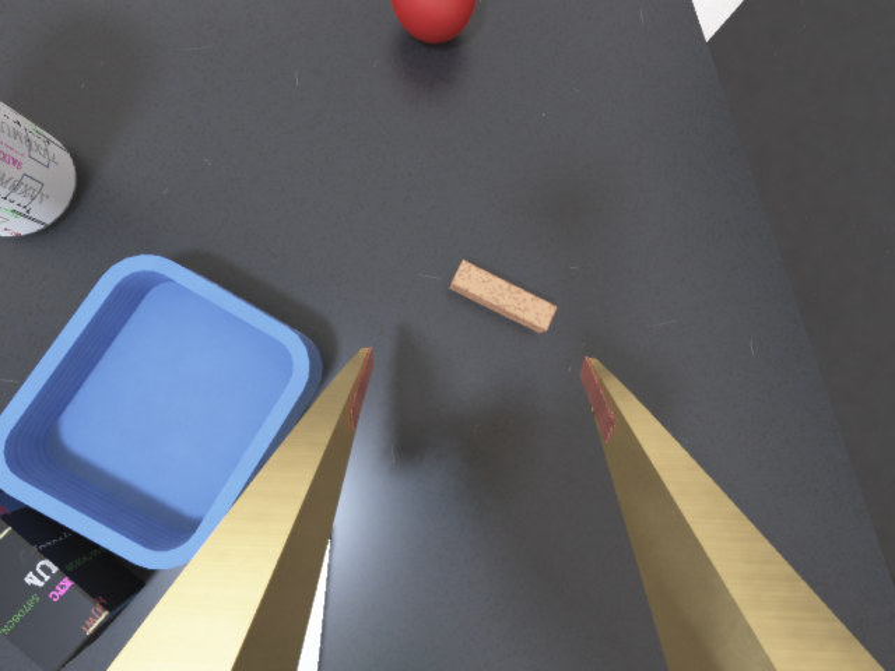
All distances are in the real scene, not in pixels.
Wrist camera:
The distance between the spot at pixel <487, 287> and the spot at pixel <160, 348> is 0.152 meters.
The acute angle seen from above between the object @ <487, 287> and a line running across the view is 26 deg.
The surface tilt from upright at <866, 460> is 0 deg.
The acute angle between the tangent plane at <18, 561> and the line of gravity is 90 deg.
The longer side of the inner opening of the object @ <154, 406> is 0.093 meters.
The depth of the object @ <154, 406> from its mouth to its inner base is 0.020 meters.
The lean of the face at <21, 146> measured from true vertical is 0 deg.
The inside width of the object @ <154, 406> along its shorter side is 0.081 meters.
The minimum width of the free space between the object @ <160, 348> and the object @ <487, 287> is 0.071 meters.
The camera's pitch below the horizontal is 82 deg.
